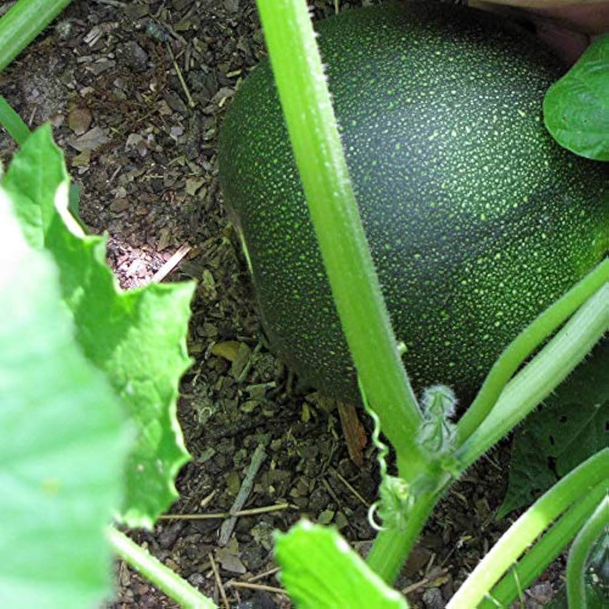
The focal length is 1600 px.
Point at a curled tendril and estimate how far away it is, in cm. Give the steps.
Position in the image: (389, 484)
Edge pixels: (359, 379), (396, 528)
Span in pixels = √((396 - 359)² + (528 - 379)²) = 154 px
Actual span ≈ 6.3 cm
Depth = focal length × actual span / span in pixels = 1600 × 6.3 / 154 = 65.5 cm
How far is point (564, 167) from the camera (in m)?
0.770
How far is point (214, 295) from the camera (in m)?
0.890
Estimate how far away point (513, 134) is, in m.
0.762
